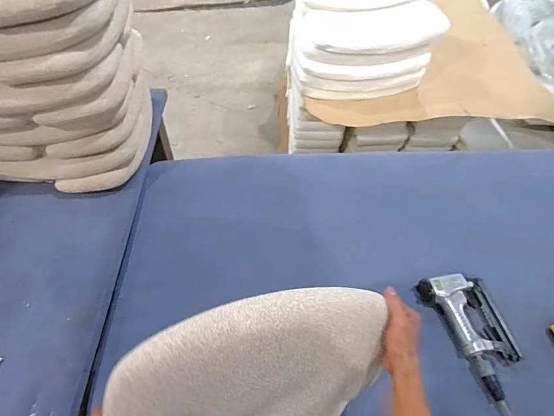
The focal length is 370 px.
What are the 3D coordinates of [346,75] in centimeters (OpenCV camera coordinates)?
(23.7, -46.2, 139.1)

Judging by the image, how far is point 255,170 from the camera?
1.112m

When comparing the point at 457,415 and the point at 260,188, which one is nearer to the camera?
the point at 457,415

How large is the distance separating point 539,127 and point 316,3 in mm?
1537

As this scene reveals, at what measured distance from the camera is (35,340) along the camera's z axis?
0.719 m

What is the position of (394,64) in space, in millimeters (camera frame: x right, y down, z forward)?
(405, -498, 1406)

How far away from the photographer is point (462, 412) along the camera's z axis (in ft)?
2.377

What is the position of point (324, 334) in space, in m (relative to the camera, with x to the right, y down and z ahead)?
(0.065, 0.183, 0.520)

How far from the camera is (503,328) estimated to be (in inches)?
30.93

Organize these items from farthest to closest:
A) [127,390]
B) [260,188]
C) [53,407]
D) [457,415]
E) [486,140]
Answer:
1. [486,140]
2. [260,188]
3. [457,415]
4. [53,407]
5. [127,390]

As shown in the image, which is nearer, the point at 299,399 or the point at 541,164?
the point at 299,399

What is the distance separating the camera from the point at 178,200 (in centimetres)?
103.6

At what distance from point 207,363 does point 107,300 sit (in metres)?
0.501

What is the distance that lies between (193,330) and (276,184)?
2.313ft

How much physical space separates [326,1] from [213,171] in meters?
0.837

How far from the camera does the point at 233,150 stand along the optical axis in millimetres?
2239

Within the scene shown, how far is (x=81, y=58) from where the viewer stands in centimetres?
71.6

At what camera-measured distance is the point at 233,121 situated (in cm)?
244.1

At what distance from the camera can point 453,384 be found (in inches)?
29.48

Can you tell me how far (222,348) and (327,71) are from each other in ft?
3.718

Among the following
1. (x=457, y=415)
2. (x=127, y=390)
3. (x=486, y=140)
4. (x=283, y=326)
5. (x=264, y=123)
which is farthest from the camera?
(x=264, y=123)

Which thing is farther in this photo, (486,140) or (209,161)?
(486,140)

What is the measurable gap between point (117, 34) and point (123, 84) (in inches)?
4.08
